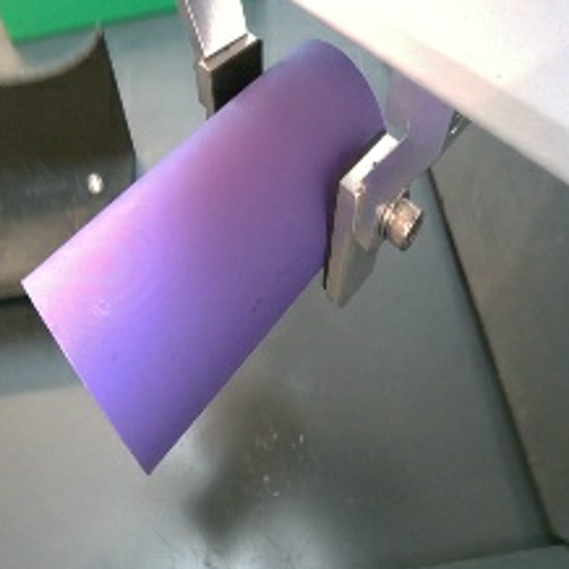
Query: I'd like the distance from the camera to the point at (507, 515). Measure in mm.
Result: 201 mm
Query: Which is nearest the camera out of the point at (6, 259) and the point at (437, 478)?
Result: the point at (437, 478)
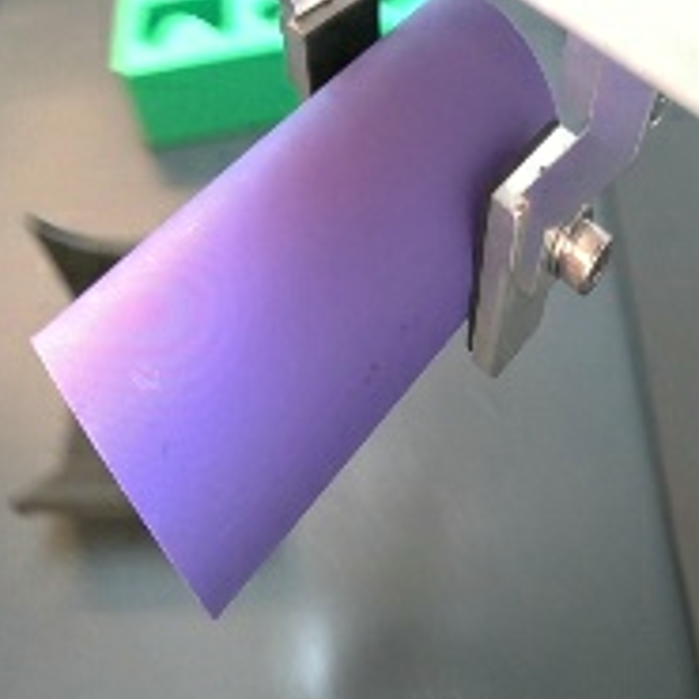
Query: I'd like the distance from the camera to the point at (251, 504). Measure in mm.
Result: 101 mm
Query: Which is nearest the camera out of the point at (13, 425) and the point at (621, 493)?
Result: the point at (621, 493)
